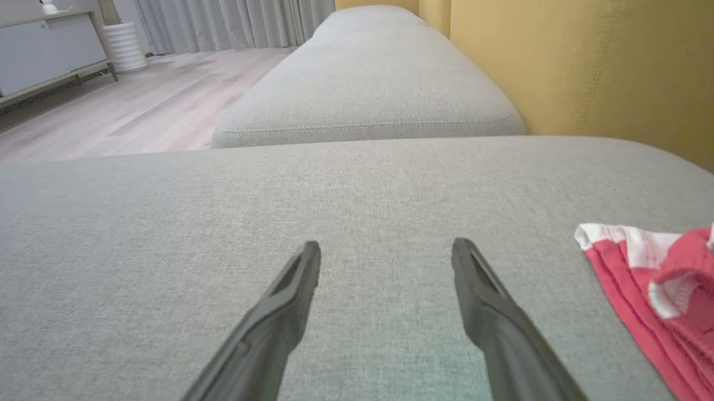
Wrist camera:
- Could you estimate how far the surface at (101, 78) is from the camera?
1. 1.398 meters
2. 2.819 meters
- 2
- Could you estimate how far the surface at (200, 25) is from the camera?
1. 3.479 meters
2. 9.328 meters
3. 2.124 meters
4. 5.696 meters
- 1
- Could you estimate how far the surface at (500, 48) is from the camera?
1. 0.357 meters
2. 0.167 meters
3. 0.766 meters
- 3
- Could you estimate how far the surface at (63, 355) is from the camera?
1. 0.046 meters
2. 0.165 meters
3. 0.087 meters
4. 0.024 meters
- 2
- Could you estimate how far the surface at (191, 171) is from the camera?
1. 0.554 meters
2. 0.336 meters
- 2
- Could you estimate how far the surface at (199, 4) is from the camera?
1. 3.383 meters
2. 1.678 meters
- 1
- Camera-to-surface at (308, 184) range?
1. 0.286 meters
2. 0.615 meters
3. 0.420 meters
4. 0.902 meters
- 1
